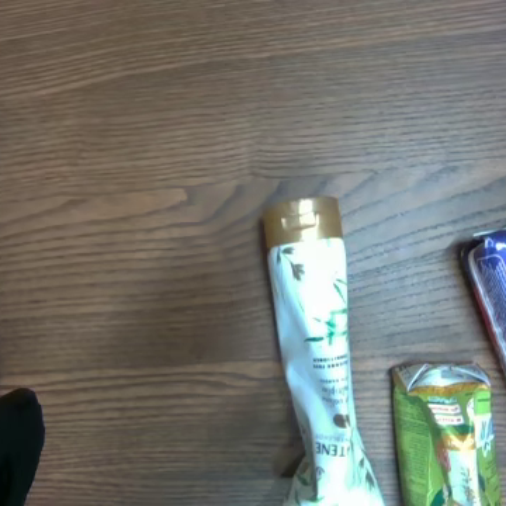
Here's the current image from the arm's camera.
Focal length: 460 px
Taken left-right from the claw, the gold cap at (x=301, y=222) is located 0.7 in to the right.
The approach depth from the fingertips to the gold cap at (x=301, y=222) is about 7.0 in.
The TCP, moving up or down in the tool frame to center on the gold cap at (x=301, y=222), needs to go 1.1 in down.
